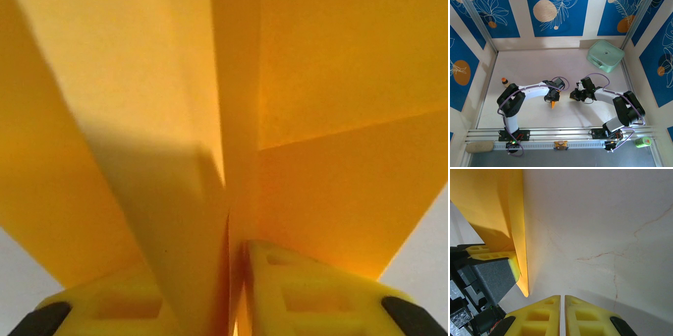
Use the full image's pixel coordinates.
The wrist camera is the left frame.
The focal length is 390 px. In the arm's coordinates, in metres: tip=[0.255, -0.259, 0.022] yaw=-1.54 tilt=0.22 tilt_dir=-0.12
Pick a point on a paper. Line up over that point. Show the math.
Paper: at (316, 58)
Spot straight below the gripper: (224, 244)
Error right in the image ≈ 0.020 m
Error up in the image ≈ 0.047 m
Image right, in the arm's axes = (cos(yaw), sin(yaw)) = (cos(-1.54), sin(-1.54)) = (0.031, -1.000)
Image up, in the arm's axes = (-sin(yaw), cos(yaw)) = (1.000, 0.031)
Move = error right × image right + error up × image up = 0.020 × (0.031, -1.000) + 0.047 × (1.000, 0.031) = (0.048, -0.019) m
Target = tip + move = (0.255, -0.259) + (0.048, -0.019) = (0.303, -0.278) m
Length of the move = √(0.048² + (-0.019)²) = 0.052 m
Lined up before the move (within 0.02 m)? 0.052 ≥ 0.02, so no
